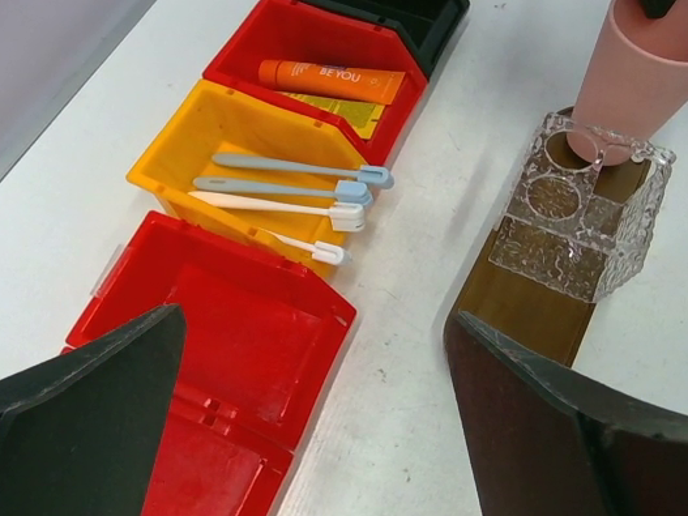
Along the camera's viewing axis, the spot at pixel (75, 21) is 57.2cm out.
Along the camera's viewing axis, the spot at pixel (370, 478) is 39.5cm out.
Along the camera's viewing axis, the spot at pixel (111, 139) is 53.5cm out.
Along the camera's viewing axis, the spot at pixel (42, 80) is 56.2cm out.
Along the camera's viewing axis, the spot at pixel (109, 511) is 10.1cm out.
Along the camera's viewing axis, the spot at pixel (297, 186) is 48.3cm out.
